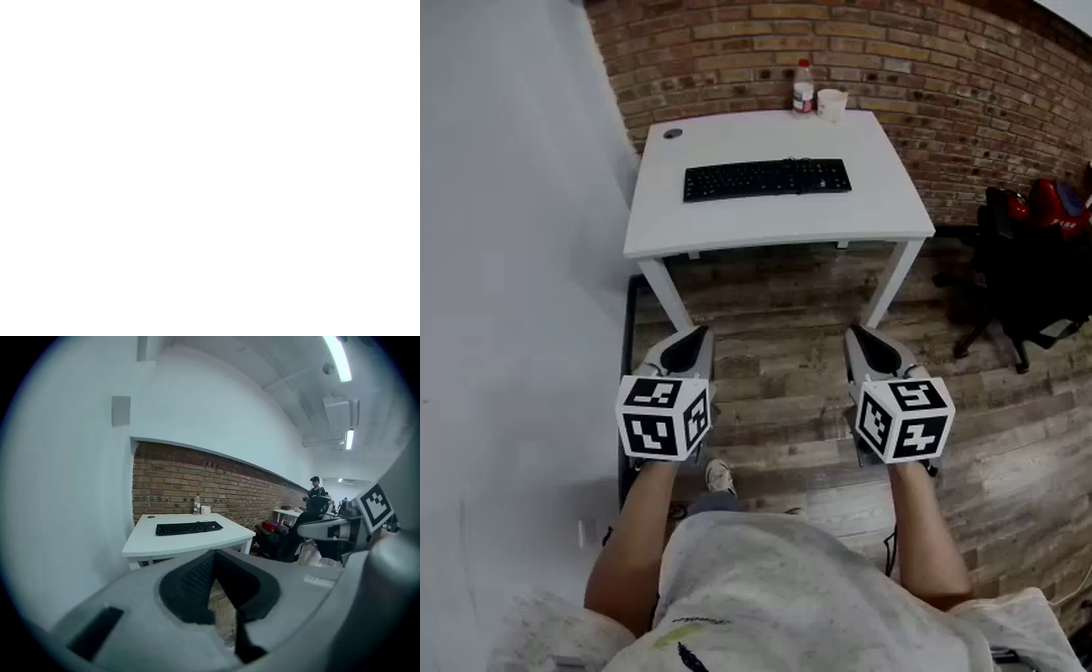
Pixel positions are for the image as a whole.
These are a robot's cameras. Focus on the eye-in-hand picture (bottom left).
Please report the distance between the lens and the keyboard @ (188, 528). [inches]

24.0 in.

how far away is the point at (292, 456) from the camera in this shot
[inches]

Estimated at 69.4 in.

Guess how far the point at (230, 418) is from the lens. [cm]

It's about 91.9 cm away.

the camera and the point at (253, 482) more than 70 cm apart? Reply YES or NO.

YES

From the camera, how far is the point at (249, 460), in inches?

44.7 in, roughly.

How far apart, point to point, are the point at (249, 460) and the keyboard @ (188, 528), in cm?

I'd say 105.6 cm.

